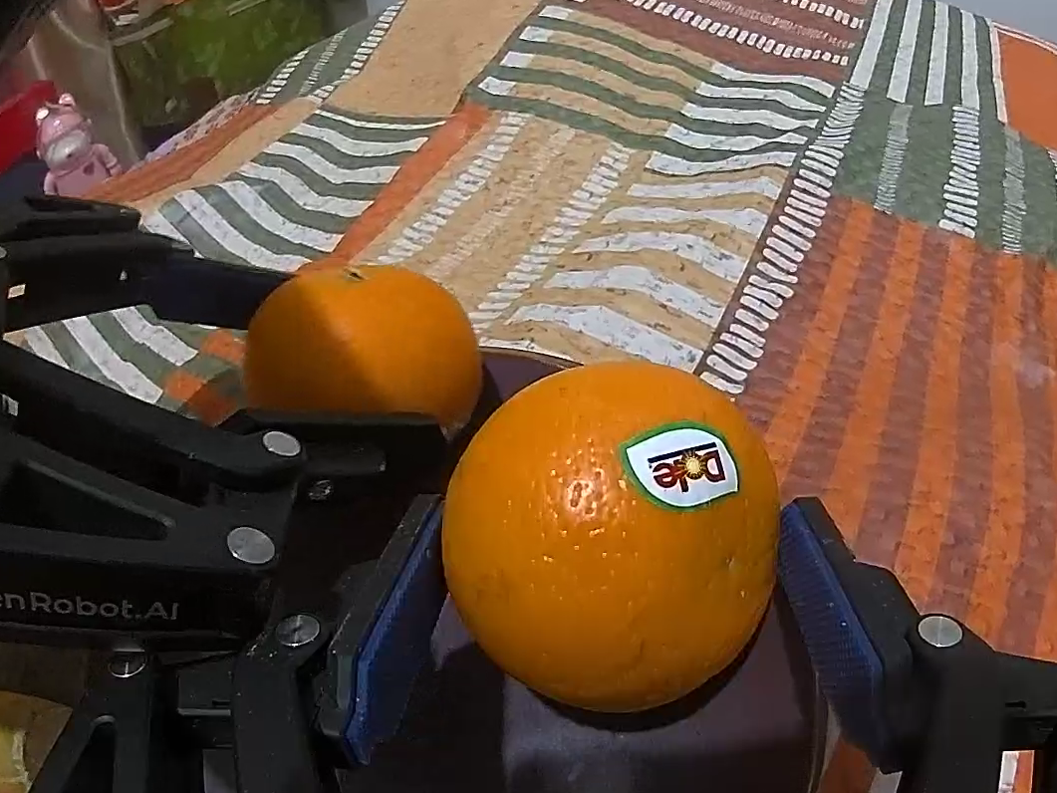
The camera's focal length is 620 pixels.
(1) Please work out how wide the small orange at (611, 519) is. Tell me briefly.
Solution: About 2.3 in across.
